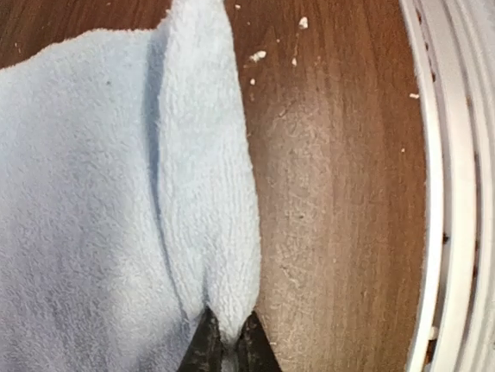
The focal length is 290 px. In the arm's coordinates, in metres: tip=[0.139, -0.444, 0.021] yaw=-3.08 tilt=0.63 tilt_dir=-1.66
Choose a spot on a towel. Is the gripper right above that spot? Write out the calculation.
Towel: at (101, 220)
Spot straight below the gripper: (229, 324)
Gap right in the picture ≈ -0.045 m
Gap up in the picture ≈ 0.036 m
Picture right, in the arm's axes = (cos(yaw), sin(yaw)) = (cos(-3.08), sin(-3.08)) = (-0.998, -0.062)
Picture up, in the arm's axes = (-sin(yaw), cos(yaw)) = (0.062, -0.998)
Move = gap right × picture right + gap up × picture up = -0.045 × (-0.998, -0.062) + 0.036 × (0.062, -0.998) = (0.047, -0.033) m
New position = tip + move = (0.139, -0.444) + (0.047, -0.033) = (0.186, -0.477) m
Distance to move = √(0.047² + (-0.033)²) = 0.057 m
Lined up (within 0.02 m)? 0.057 ≥ 0.02, so no
